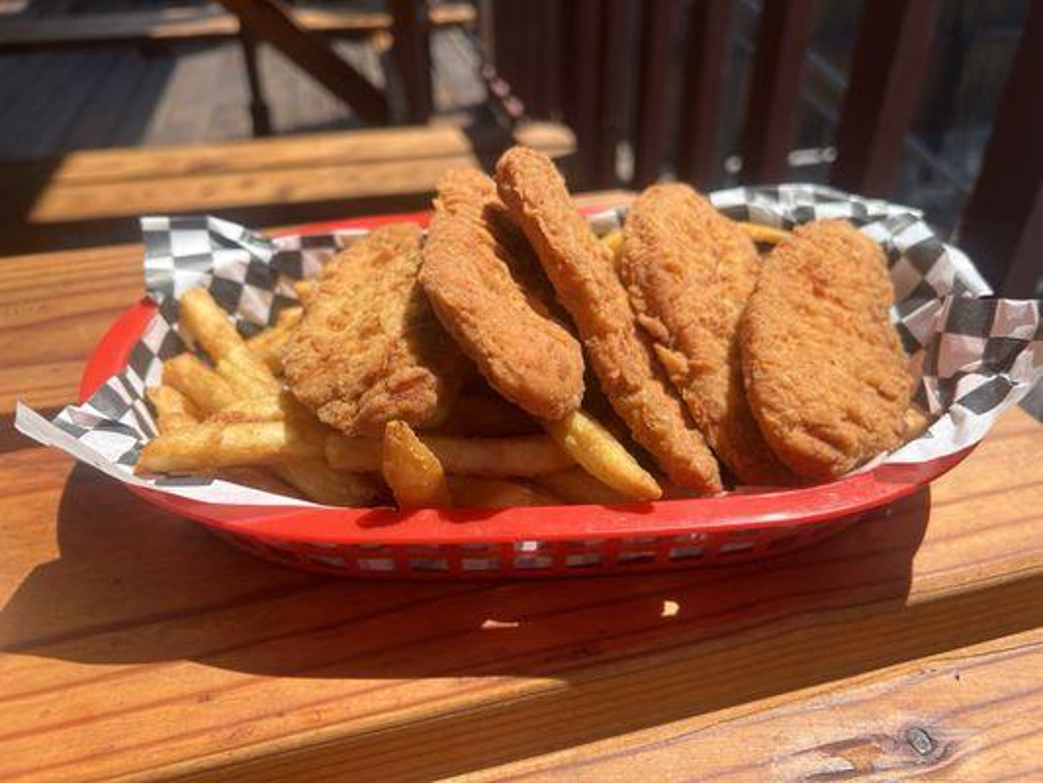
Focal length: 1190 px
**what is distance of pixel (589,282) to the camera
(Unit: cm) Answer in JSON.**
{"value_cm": 30.5}

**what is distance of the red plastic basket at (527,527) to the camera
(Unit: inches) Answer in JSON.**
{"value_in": 11.2}

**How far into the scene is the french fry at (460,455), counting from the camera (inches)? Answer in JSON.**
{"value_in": 12.1}

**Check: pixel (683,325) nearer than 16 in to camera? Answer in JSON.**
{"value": true}

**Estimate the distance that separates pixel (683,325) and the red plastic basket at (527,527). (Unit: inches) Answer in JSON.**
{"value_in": 3.0}

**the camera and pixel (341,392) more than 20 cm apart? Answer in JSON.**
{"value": true}

